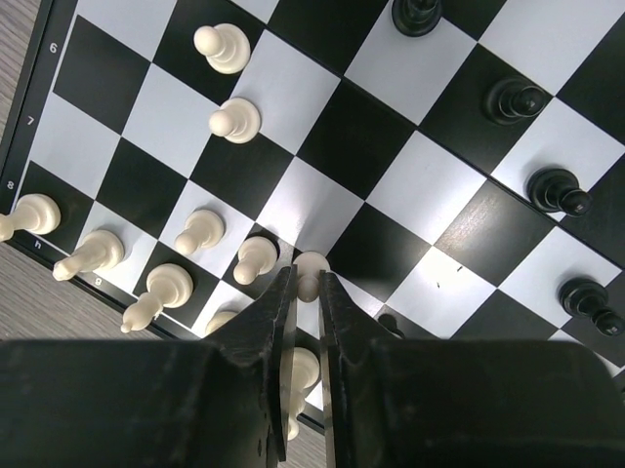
Q: The small black pawn located at x=554, y=190: how wide? Use a full sentence.
A: The real width of the small black pawn located at x=554, y=190 is roughly 0.6 in.
Q: Next: the small black pawn located at x=554, y=190 or the white pawn located at x=170, y=283, which is closer to the camera? Use a full sentence.
A: Measured from the camera, the closer of the small black pawn located at x=554, y=190 and the white pawn located at x=170, y=283 is the small black pawn.
Q: From the board located at x=376, y=168, how far is the white pawn located at x=170, y=283? Use a full sentence.
A: Between the board located at x=376, y=168 and the white pawn located at x=170, y=283, the distance is 3.7 in.
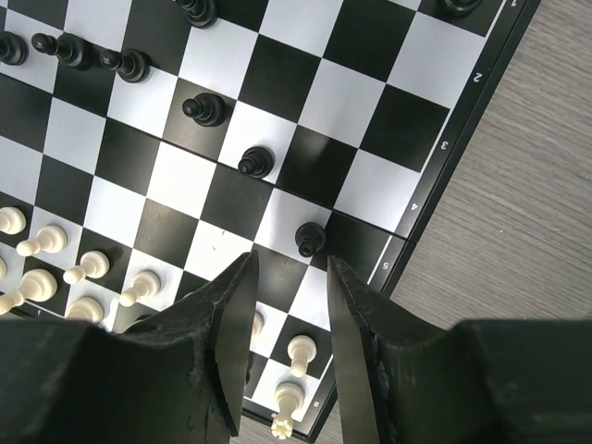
Q: Next: the white pawn located at x=95, y=265 or the small black pawn located at x=130, y=64, which is closer to the camera? Use a full sentence.
A: Measured from the camera, the closer of the white pawn located at x=95, y=265 and the small black pawn located at x=130, y=64 is the small black pawn.
Q: From the small black pawn located at x=130, y=64, how far is the white pawn located at x=95, y=265? Use a full sentence.
A: Between the small black pawn located at x=130, y=64 and the white pawn located at x=95, y=265, the distance is 4.2 in.
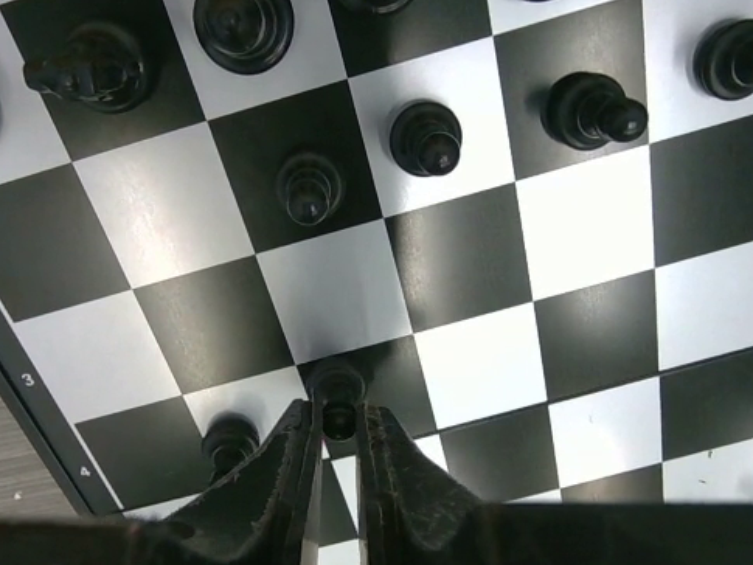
Q: Next: the board located at x=614, y=323 or the small black pawn located at x=590, y=114, which is closer to the camera? Use a full sentence.
A: Measured from the camera, the closer of the board located at x=614, y=323 and the small black pawn located at x=590, y=114 is the small black pawn.
Q: From the board located at x=614, y=323, how far is the small black pawn located at x=590, y=114? Use a full sentence.
A: Between the board located at x=614, y=323 and the small black pawn located at x=590, y=114, the distance is 2.3 in.
